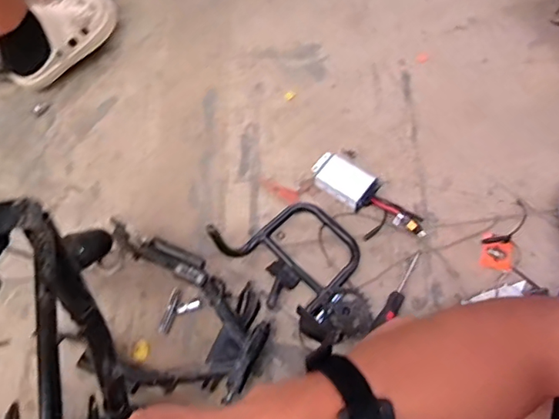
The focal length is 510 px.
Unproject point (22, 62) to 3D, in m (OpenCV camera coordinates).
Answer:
(-0.518, -0.296, 1.044)

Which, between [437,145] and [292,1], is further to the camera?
[292,1]

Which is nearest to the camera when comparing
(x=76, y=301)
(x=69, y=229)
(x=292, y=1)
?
(x=76, y=301)

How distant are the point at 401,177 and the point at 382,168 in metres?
0.043

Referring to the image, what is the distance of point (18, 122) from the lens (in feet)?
3.592

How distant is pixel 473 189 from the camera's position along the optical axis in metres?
0.984

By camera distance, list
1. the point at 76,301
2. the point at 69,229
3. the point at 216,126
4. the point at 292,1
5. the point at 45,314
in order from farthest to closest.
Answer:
1. the point at 292,1
2. the point at 216,126
3. the point at 69,229
4. the point at 76,301
5. the point at 45,314

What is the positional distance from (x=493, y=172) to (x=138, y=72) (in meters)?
0.787

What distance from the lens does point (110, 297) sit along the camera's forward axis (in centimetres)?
90.9

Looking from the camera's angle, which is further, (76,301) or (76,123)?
(76,123)

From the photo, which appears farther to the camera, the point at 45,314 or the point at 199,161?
the point at 199,161

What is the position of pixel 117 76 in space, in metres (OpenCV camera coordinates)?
(-0.357, -0.292, 1.134)

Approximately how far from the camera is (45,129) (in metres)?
1.089

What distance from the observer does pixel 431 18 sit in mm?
1178

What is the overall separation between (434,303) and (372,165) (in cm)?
29.9

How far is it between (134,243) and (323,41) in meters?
0.622

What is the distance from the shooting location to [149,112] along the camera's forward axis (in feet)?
3.593

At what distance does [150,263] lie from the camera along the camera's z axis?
3.083ft

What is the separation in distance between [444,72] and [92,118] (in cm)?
77.1

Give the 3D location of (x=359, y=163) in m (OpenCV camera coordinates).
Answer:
(0.161, -0.091, 1.013)

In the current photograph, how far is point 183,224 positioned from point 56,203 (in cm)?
25.7

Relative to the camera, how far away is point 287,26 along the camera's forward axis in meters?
1.197

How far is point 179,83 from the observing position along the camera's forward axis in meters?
1.132
